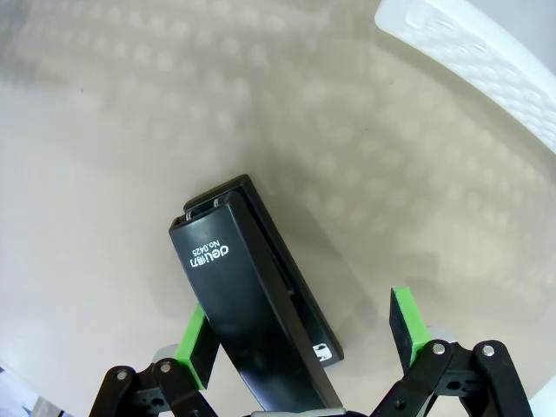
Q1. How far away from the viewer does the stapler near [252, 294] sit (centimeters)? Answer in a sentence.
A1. Looking through the camera, the stapler near [252, 294] is about 10.9 cm away.

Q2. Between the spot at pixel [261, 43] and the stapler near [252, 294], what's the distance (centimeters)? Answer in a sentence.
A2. The spot at pixel [261, 43] and the stapler near [252, 294] are 9.7 cm apart.

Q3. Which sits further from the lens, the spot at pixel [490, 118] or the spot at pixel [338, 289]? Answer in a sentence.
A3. Between the spot at pixel [490, 118] and the spot at pixel [338, 289], the one that lies farther from the camera is the spot at pixel [338, 289].

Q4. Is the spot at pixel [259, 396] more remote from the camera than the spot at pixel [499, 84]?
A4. yes

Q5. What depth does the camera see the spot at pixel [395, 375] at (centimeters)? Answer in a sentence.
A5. The estimated depth of the spot at pixel [395, 375] from the camera is 18.2 cm.

